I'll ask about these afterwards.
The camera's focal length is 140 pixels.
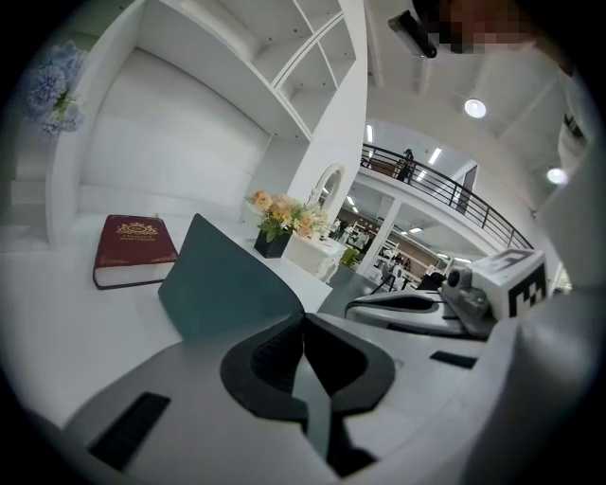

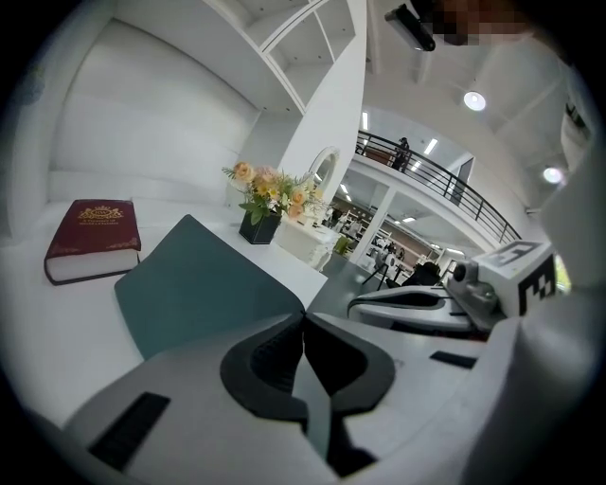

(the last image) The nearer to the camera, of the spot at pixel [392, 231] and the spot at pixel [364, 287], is the spot at pixel [364, 287].
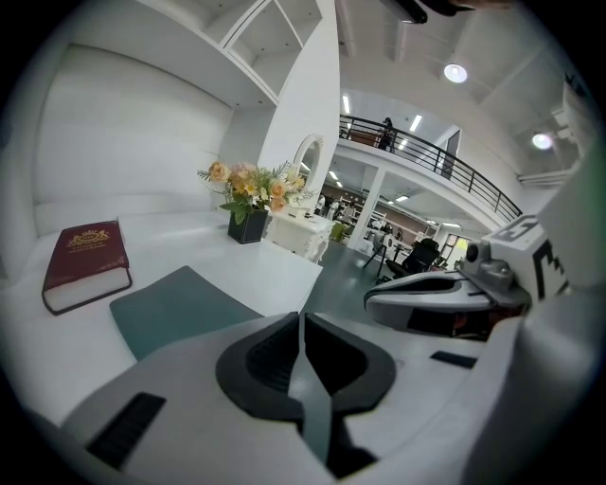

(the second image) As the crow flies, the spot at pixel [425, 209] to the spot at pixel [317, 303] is 407.5 centimeters.
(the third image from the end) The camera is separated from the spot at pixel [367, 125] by 386.9 centimeters.
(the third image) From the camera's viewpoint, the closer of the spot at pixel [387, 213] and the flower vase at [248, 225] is the flower vase at [248, 225].
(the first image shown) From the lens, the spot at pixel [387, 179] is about 346.8 centimeters away.
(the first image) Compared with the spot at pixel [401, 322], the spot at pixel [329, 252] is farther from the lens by 106.0 centimeters.
